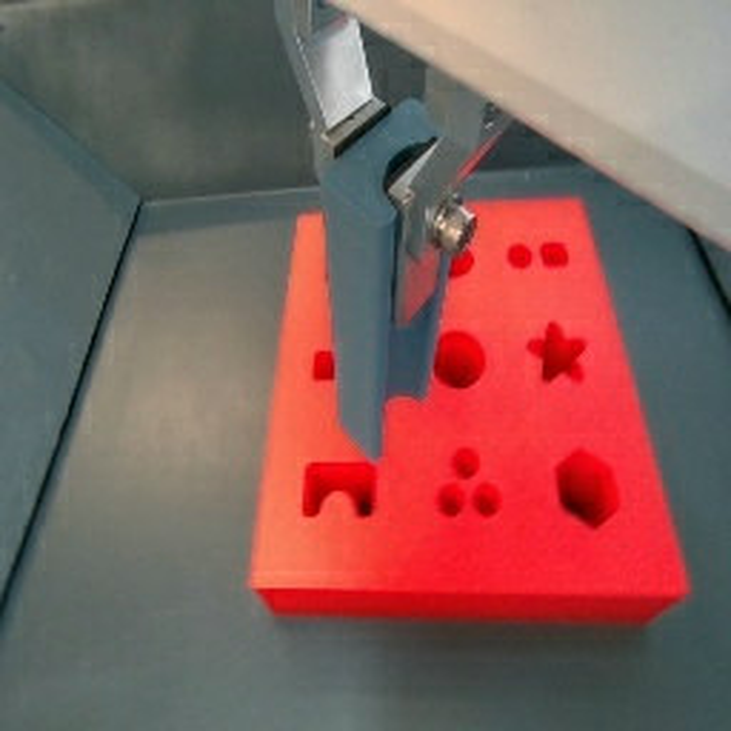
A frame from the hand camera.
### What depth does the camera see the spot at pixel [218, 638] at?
I'd estimate 280 millimeters.

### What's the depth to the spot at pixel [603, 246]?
About 394 millimeters.

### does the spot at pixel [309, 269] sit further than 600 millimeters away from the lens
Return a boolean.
false

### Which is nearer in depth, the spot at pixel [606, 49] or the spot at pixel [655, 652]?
The nearer one is the spot at pixel [606, 49].

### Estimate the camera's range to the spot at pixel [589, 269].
It's about 319 millimeters away.

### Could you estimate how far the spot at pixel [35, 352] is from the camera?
It's 357 millimeters away.

